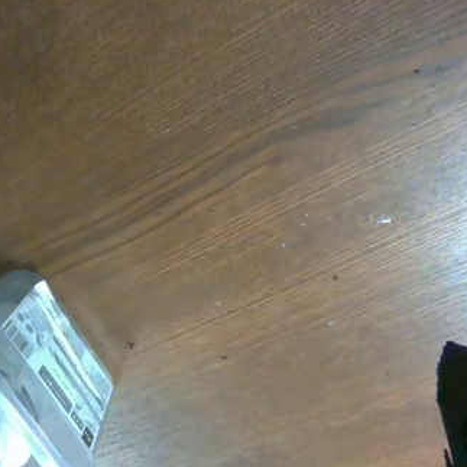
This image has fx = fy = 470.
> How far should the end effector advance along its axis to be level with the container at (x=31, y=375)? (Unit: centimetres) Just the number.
11.7
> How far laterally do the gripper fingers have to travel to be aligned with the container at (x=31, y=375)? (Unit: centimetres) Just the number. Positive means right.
-7.8
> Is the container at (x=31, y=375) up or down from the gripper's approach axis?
down
